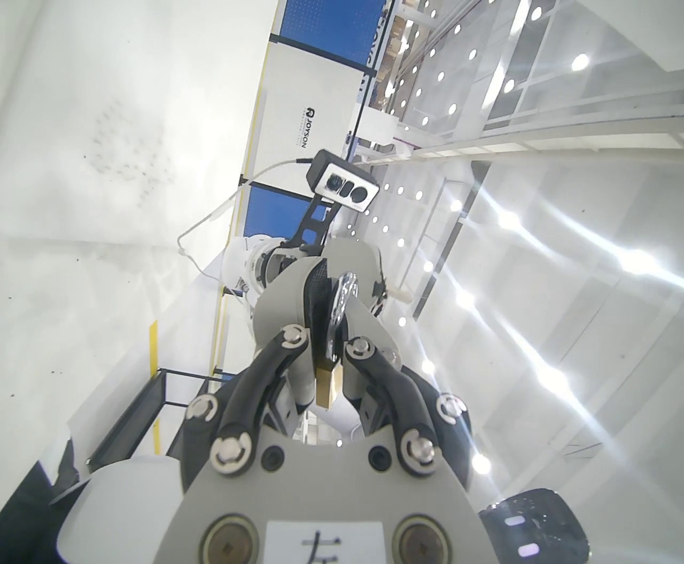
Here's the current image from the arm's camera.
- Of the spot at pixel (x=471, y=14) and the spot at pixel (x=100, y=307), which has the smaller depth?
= spot at pixel (x=100, y=307)
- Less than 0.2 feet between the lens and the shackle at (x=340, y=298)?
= nope
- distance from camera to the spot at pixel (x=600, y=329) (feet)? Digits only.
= 10.4
